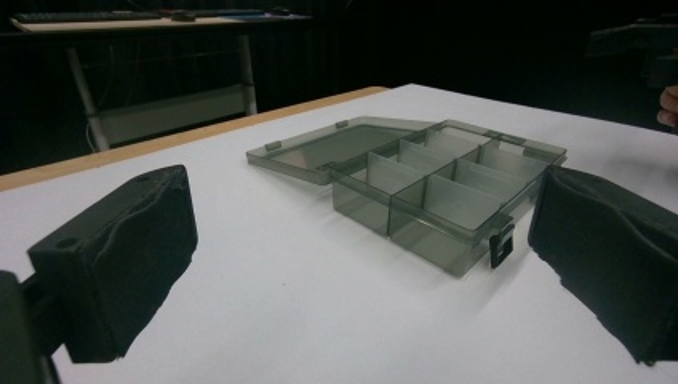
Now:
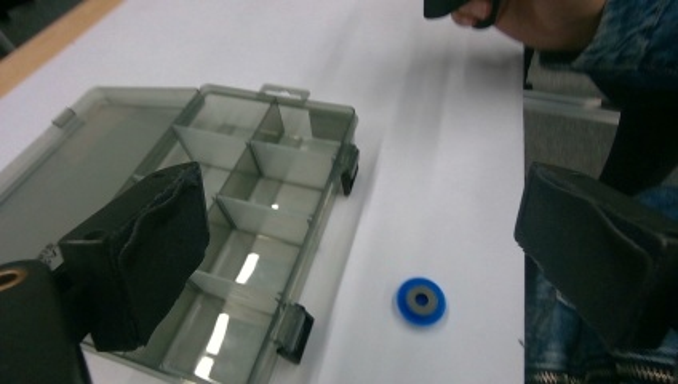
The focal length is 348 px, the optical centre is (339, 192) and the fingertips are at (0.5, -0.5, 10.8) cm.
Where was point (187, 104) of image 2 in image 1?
[421, 130]
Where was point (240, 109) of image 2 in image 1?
[468, 137]
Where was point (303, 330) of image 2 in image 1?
[506, 245]
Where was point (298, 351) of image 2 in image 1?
[498, 259]
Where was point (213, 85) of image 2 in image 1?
[454, 121]
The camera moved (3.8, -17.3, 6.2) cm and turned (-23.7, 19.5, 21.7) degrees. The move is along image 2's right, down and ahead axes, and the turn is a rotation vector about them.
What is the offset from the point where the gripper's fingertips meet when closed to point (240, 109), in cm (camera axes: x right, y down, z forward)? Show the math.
In image 1: (468, 137)
Lens distortion: small
Corrected for the turn = (468, 137) rotated by (23.7, -19.5, -21.7) degrees = (294, -50)
Shift in y = -50 - 109 = -159 px
Pixels from centre = -50 - 192 = -242 px
Depth = (focal length * move down - pixels from centre * move ahead) / shift = (348 * (-17.3) - (-242) * 6.2) / (-159) = (-6020.4 - (-1500.4)) / (-159) = -4520 / (-159) = 28.4 cm
Right of the camera = (x - centre x) * depth / focal length = (240 - 339) * 28.4 / 348 = -8.1 cm
Down from the camera = (y - centre y) * depth / focal length = (109 - 192) * 28.4 / 348 = -6.8 cm
Offset = (right, down, depth) - fingertips = (-8.1, -6.8, 28.4) - (0.5, -0.5, 10.8) = (-8.6, -6.3, 17.6) cm
Would the fingertips close on that exact spot? no
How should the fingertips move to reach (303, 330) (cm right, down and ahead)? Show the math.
In image 1: (506, 245)
Lens distortion: small
Corrected for the turn = (506, 245) rotated by (23.7, -19.5, -21.7) degrees = (363, 61)
Shift in y = 61 - 330 = -269 px
Pixels from centre = 61 - 192 = -131 px
Depth = (focal length * move down - pixels from centre * move ahead) / shift = (348 * (-17.3) - (-131) * 6.2) / (-269) = (-6020.4 - (-812.2)) / (-269) = -5208.2 / (-269) = 19.4 cm
Right of the camera = (x - centre x) * depth / focal length = (303 - 339) * 19.4 / 348 = -2.0 cm
Down from the camera = (y - centre y) * depth / focal length = (330 - 192) * 19.4 / 348 = 7.7 cm
Offset = (right, down, depth) - fingertips = (-2.0, 7.7, 19.4) - (0.5, -0.5, 10.8) = (-2.5, 8.2, 8.6) cm
Would the fingertips close on that exact spot? no
